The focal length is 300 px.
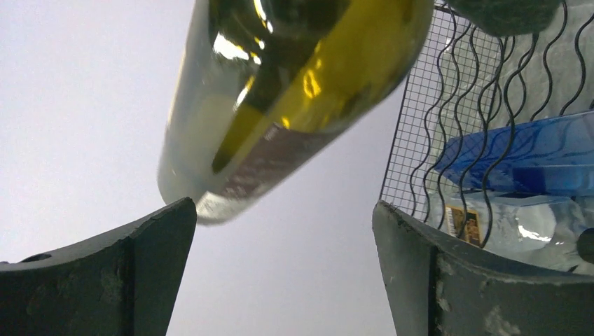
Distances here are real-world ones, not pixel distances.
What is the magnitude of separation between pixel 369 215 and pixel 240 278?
27.9cm

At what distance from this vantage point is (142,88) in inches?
20.40

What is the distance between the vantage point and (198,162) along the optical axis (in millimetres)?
145

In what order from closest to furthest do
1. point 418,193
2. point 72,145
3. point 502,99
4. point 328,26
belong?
1. point 328,26
2. point 502,99
3. point 72,145
4. point 418,193

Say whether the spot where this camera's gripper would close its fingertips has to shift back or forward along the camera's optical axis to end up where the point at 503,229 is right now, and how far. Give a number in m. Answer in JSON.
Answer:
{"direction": "forward", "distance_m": 0.160}

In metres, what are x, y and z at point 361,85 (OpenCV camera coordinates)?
(0.018, -0.023, 0.083)

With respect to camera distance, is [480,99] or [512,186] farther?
[480,99]

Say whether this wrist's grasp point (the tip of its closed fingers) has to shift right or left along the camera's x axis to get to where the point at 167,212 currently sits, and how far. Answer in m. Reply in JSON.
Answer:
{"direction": "left", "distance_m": 0.045}

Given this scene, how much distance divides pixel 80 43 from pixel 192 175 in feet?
1.717

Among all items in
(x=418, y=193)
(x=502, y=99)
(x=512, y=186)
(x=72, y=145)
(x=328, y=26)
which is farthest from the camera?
(x=418, y=193)

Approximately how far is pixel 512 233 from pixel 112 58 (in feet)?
2.072

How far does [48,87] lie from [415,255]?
63.1cm

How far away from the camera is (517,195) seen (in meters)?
0.327

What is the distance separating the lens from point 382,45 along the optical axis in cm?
7.5

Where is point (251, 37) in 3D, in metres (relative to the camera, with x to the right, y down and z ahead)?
(-0.013, -0.038, 0.086)

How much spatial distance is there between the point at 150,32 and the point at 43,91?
0.204 m

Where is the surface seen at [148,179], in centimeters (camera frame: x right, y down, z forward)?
(-25.4, 1.7, 52.0)

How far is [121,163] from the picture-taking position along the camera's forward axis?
51.7 centimetres

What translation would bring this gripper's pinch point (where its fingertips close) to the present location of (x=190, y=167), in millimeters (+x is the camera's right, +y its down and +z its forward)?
(-48, -19, 5)

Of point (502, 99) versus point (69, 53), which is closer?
point (502, 99)

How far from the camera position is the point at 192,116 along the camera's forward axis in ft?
0.421

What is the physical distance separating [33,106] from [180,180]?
50.8 cm

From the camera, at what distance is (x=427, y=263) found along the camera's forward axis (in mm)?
91

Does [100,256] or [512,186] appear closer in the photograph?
[100,256]

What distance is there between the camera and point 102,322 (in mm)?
75

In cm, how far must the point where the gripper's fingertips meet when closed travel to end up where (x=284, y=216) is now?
44.8

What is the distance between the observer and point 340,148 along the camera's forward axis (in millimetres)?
632
